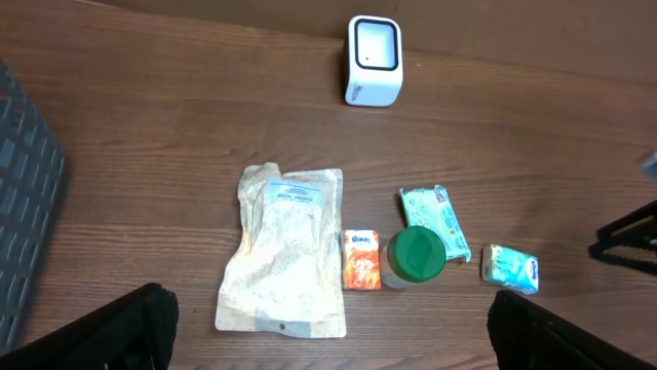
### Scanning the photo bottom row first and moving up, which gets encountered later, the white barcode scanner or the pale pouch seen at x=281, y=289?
The white barcode scanner.

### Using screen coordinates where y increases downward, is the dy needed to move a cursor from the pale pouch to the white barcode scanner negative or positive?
Negative.

